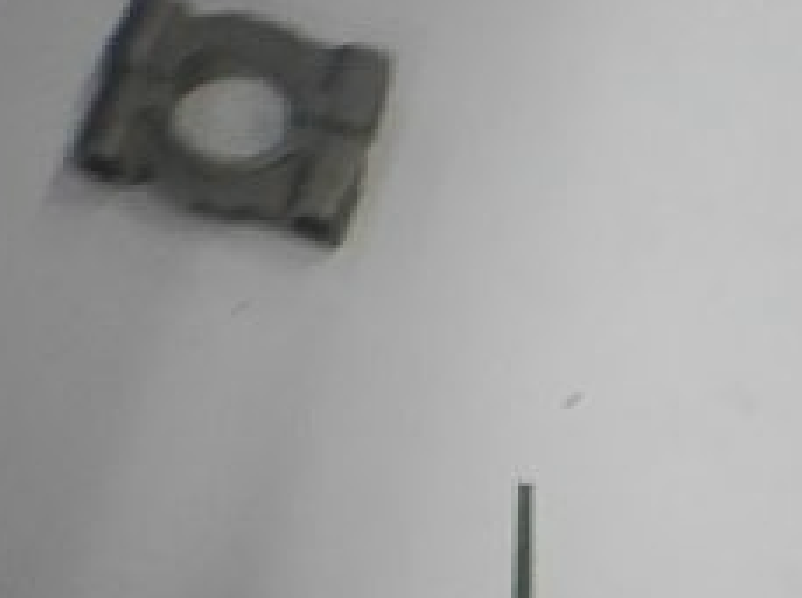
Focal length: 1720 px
Q1. Is the grey clamp block located at 173,50 small enough across to fit a 0.1 meters opening?
A1. Yes

Q2. Estimate how far from the lens the grey clamp block located at 173,50 is.
A2. 0.320 meters

